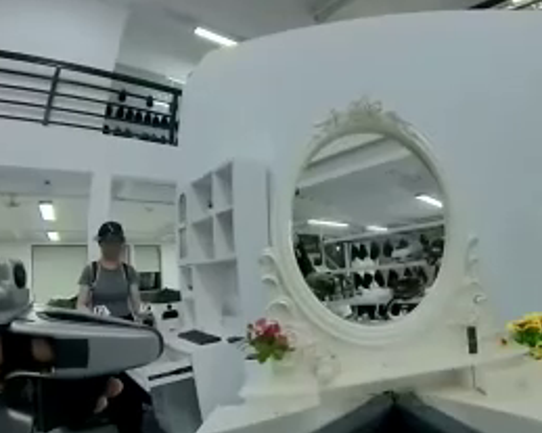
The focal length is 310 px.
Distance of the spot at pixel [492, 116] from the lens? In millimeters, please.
roughly 959 mm
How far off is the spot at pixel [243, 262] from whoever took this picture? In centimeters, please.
roughly 201.9 cm
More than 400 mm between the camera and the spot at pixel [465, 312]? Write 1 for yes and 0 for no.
1
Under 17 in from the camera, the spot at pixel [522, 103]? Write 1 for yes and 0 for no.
0
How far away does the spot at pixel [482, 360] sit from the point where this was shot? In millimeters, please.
roughly 604 mm
